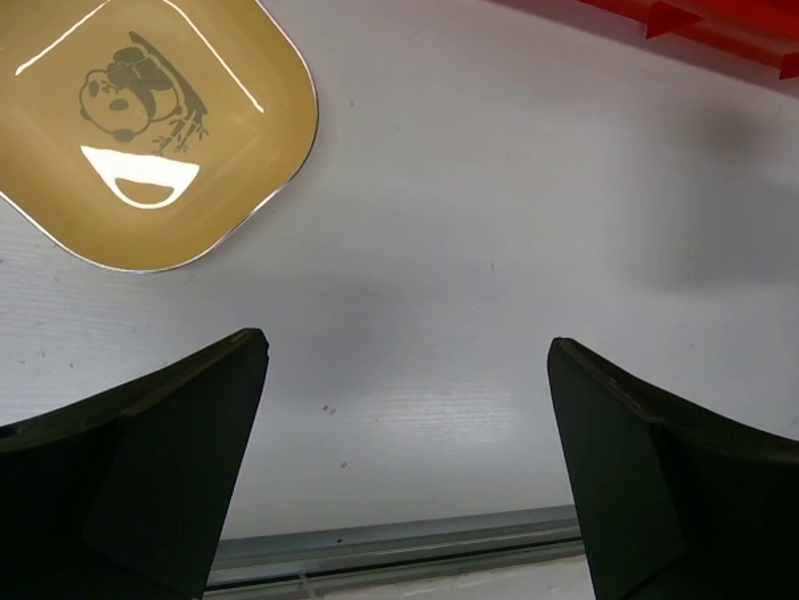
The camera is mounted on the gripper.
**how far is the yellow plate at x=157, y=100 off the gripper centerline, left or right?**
left by 13.0 centimeters

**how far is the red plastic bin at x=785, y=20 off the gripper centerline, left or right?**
right by 22.6 centimeters

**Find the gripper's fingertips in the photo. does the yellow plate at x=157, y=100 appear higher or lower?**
higher

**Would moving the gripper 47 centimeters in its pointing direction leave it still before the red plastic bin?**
no

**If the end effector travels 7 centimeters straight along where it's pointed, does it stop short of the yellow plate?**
yes

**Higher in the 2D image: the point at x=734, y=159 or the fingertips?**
the point at x=734, y=159

